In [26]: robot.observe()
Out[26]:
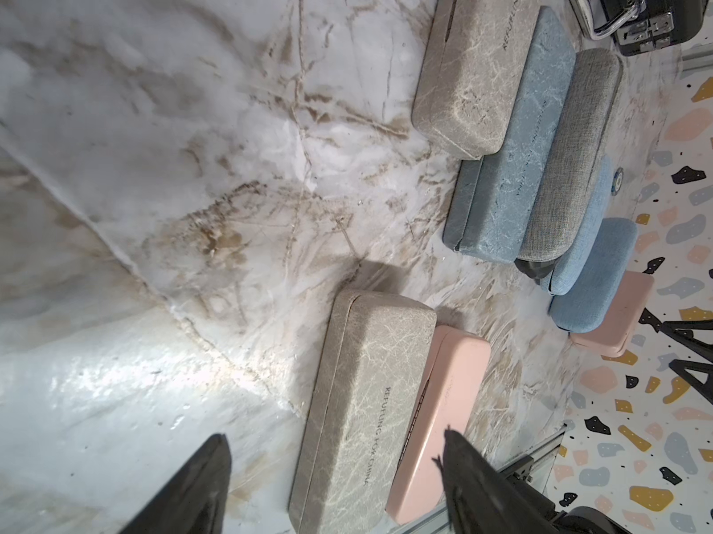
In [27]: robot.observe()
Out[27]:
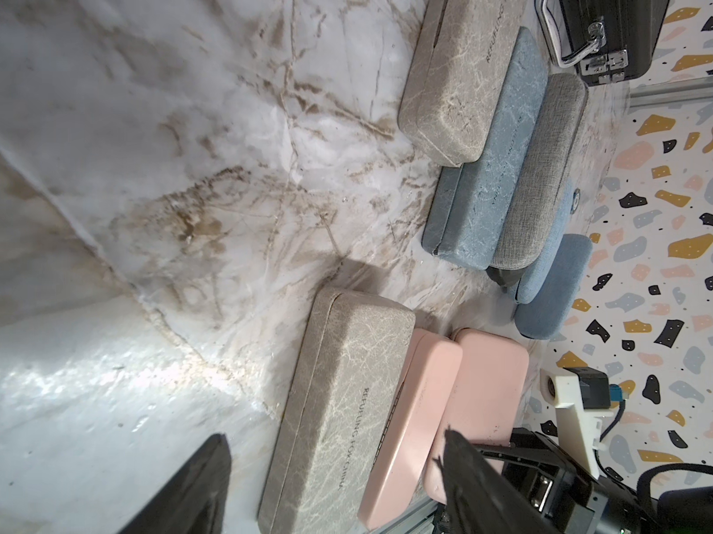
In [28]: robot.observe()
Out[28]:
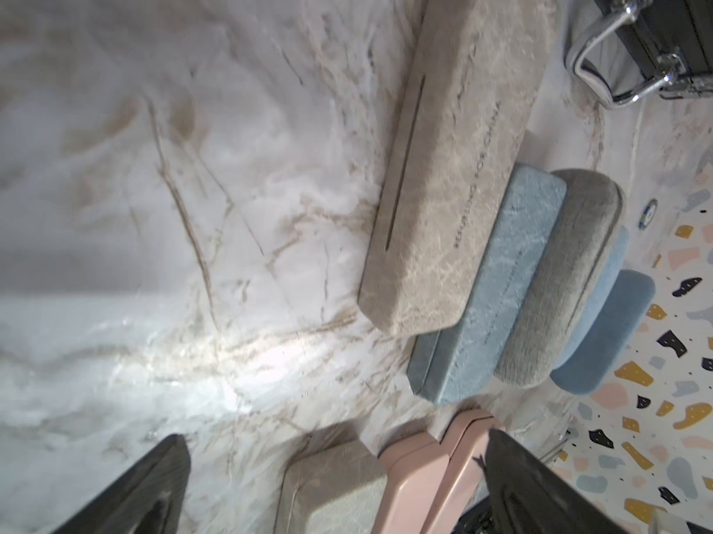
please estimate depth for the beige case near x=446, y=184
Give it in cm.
14.3
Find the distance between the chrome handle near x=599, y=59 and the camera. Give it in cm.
24.4
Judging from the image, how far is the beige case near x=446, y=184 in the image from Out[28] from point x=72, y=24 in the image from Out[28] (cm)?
13.9
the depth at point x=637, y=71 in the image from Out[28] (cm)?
28.3
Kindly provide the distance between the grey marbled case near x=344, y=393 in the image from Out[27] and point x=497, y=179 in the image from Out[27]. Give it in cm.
19.1
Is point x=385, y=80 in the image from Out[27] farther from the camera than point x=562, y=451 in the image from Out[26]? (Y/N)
N
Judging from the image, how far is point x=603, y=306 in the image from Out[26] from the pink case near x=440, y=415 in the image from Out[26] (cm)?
29.8
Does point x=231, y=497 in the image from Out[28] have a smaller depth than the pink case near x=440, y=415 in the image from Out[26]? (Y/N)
Y
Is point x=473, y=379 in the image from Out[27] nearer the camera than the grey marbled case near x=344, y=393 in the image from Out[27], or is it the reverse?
grey marbled case near x=344, y=393 in the image from Out[27]
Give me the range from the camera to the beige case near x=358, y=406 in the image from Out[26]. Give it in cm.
17.3
